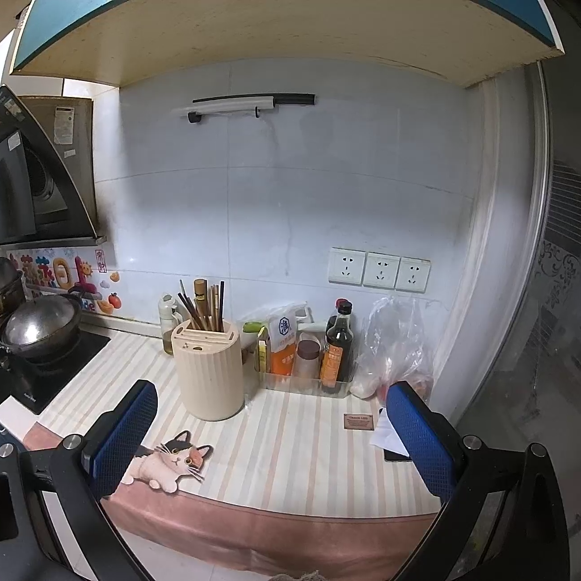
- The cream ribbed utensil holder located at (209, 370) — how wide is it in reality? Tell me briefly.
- Maybe 14.4 cm.
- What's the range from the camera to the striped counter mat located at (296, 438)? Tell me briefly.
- Maybe 56.4 cm.
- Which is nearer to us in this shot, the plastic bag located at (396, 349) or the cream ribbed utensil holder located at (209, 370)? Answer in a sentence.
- The cream ribbed utensil holder is in front.
